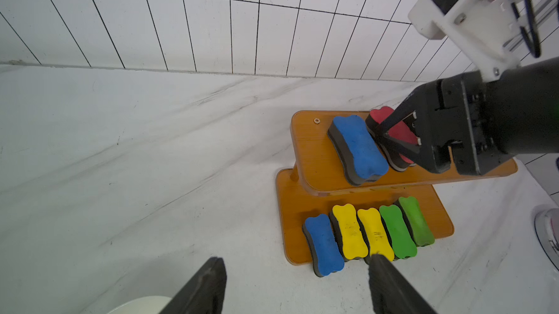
Give me the fingertip distance to the blue eraser at pixel (x=328, y=258). Give it in metres. -> 0.203 metres
